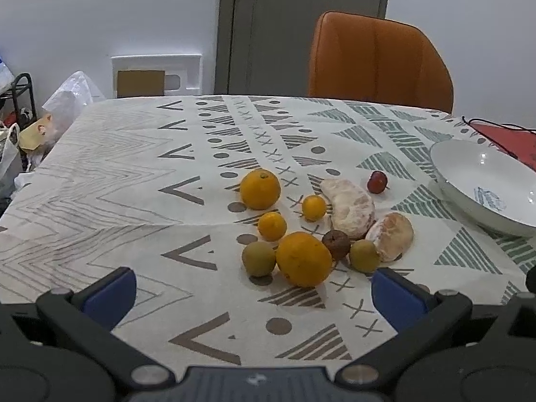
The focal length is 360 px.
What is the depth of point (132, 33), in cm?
157.1
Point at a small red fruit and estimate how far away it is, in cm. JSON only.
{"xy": [378, 180], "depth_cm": 37.9}
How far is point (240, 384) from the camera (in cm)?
5.7
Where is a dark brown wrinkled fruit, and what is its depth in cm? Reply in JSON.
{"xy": [336, 241], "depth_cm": 28.6}
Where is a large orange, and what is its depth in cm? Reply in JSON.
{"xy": [261, 188], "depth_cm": 33.1}
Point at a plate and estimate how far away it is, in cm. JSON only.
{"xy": [501, 193], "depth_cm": 40.6}
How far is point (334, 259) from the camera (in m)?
0.286
